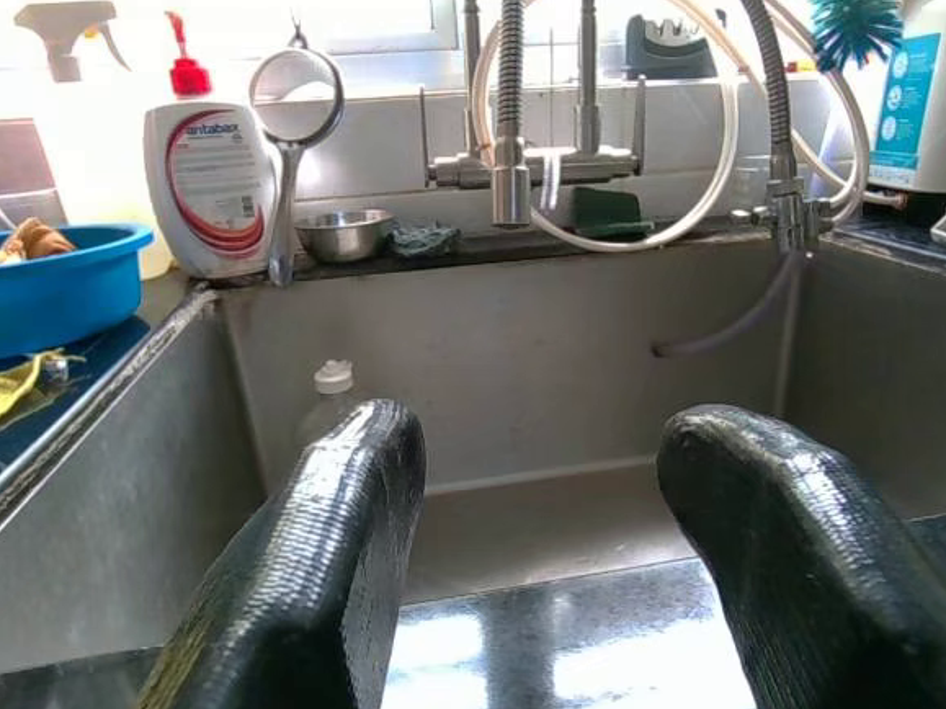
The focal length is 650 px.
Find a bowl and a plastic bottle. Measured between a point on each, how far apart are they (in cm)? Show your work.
Bowl: pixel (337, 237), depth ≈ 53.2 cm
Plastic bottle: pixel (206, 152), depth ≈ 49.3 cm
Difference in the image plane ≈ 10.6 cm
Depth difference = 53.2 − 49.3 = 3.9 cm
Total distance = √(difference in the image plane² + depth difference²) = √(10.6² + 3.9²) = 11.3 cm
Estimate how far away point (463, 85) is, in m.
0.558
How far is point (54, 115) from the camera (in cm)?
49.3
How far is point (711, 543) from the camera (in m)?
0.091
